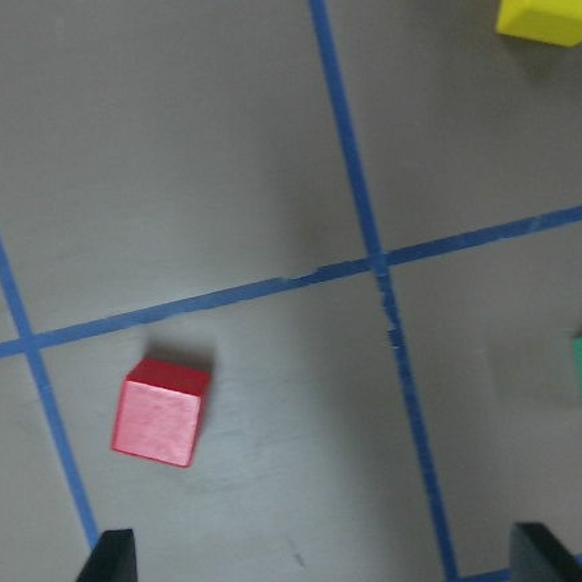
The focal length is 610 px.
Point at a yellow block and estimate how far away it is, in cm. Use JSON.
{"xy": [565, 23], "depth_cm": 33.8}
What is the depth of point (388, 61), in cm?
38.0
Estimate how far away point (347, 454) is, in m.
0.425
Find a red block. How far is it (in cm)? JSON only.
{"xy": [163, 393], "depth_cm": 36.5}
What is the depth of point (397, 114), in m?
0.385
